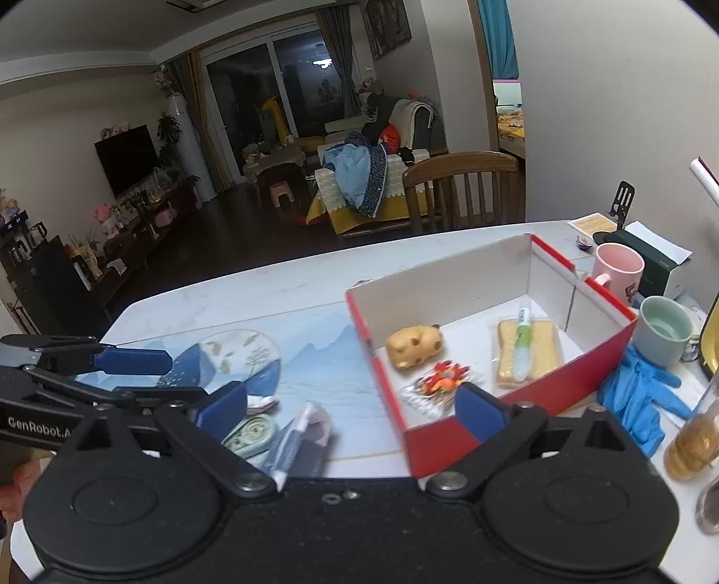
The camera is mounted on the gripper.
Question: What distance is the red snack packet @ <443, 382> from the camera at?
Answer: about 355 mm

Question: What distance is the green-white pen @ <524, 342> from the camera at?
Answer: about 354 mm

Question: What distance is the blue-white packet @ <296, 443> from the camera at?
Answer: about 296 mm

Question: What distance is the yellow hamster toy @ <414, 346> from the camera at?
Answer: about 399 mm

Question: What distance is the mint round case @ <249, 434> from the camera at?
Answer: about 376 mm

